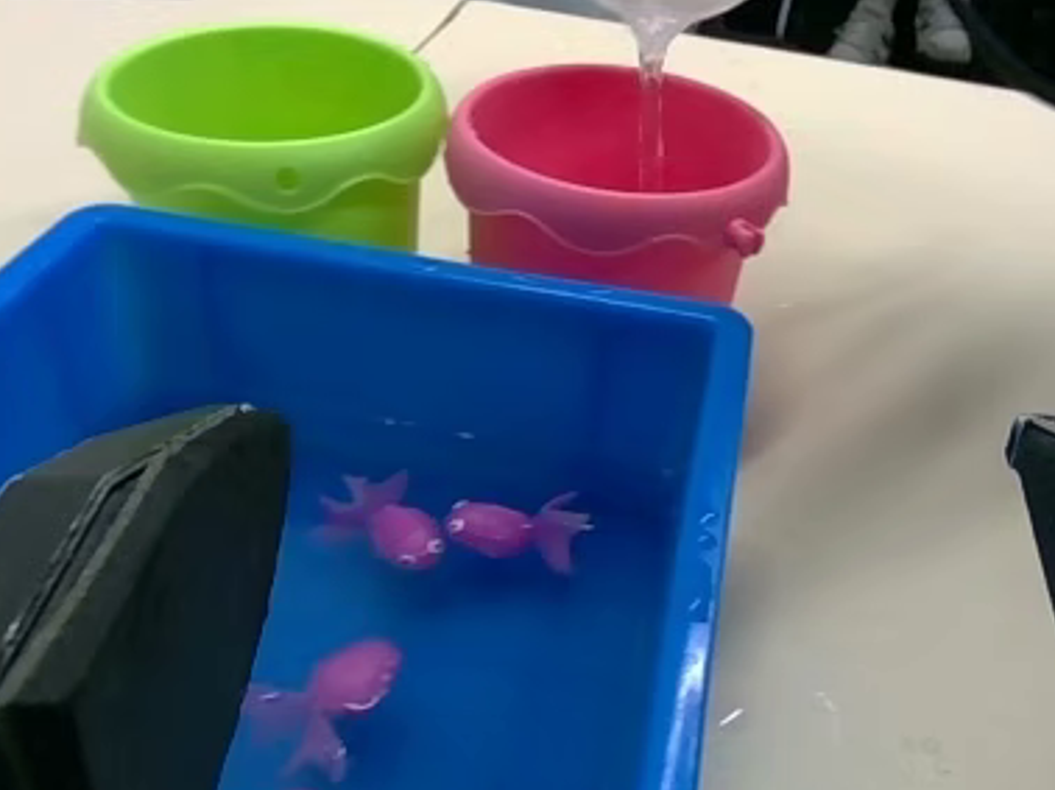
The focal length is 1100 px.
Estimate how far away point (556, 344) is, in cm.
28.9
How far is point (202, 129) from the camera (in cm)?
38.9
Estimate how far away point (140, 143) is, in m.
0.32
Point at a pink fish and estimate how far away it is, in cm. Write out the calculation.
Pixel: (498, 531)
Endpoints: (454, 507), (574, 536)
Apparent size = √((574 − 454)² + (536 − 507)²) = 123 px
Actual size ≈ 3.4 cm
Distance from the camera = focal length × actual size / apparent size = 1100 × 3.4 / 123 = 30.4 cm
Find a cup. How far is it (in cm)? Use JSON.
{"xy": [255, 115], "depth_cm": 39.9}
